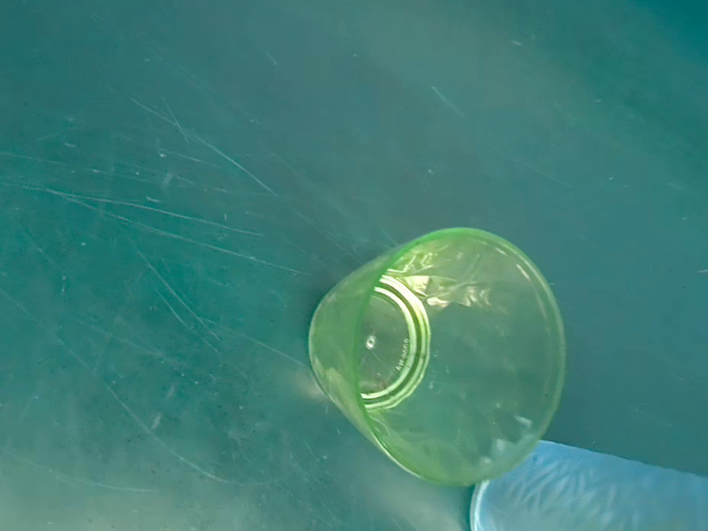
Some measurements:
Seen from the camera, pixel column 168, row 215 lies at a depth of 20.3 cm.
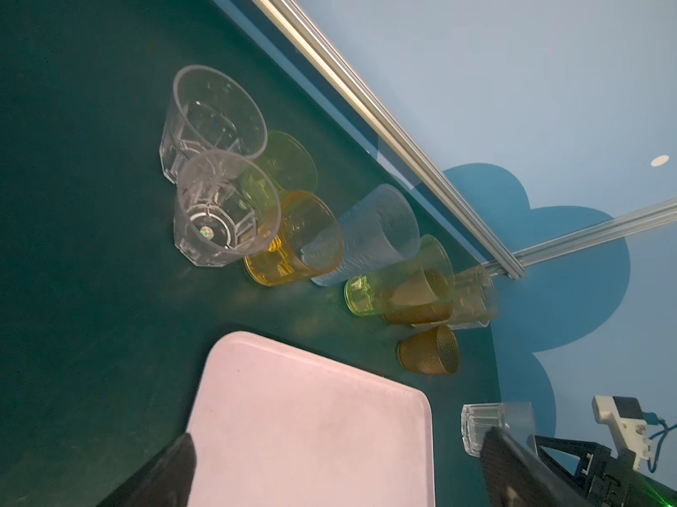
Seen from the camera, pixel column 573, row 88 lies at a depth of 47.9 cm.
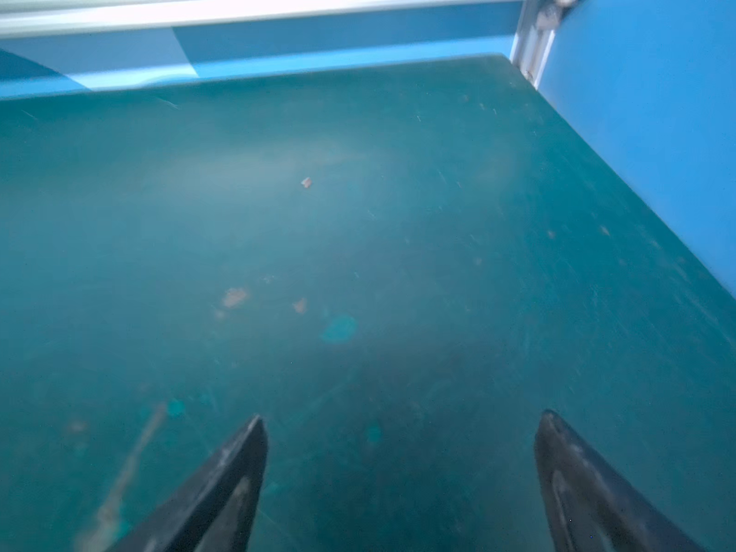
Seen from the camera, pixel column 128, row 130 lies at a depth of 30.7 cm.
